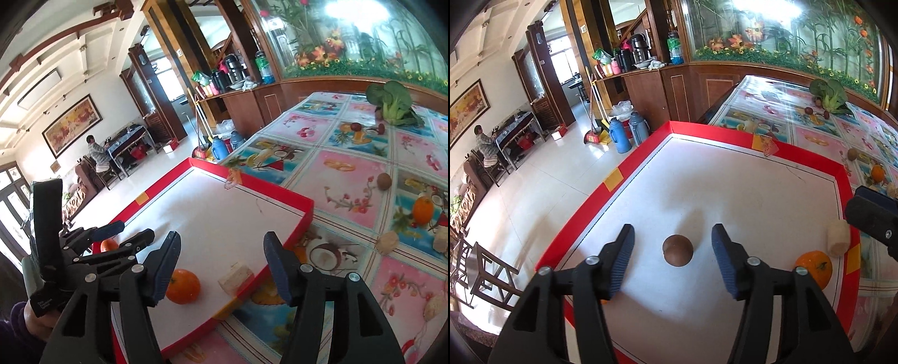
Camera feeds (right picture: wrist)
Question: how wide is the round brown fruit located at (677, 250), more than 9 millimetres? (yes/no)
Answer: Yes.

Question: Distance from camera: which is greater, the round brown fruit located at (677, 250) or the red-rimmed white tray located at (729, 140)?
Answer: The red-rimmed white tray.

